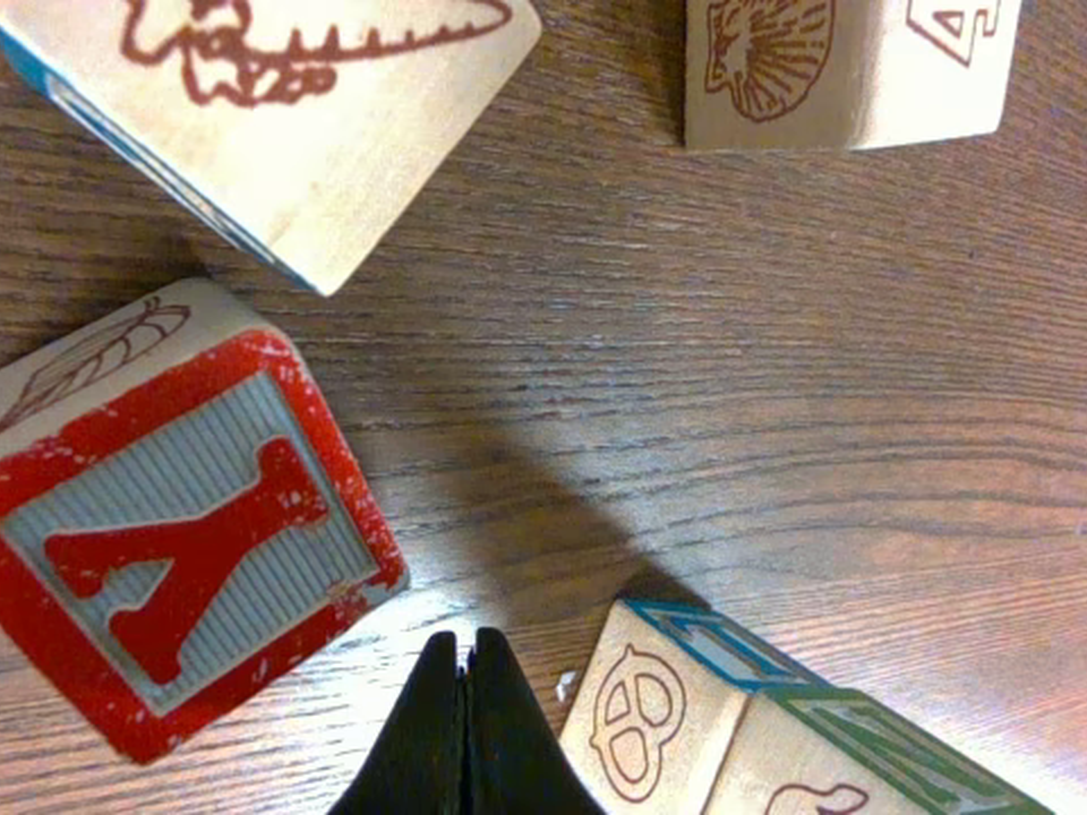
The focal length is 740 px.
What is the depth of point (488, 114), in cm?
9.6
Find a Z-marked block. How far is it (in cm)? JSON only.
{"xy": [845, 75], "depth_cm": 8.5}
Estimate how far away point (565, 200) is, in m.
0.105
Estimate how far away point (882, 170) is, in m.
0.136
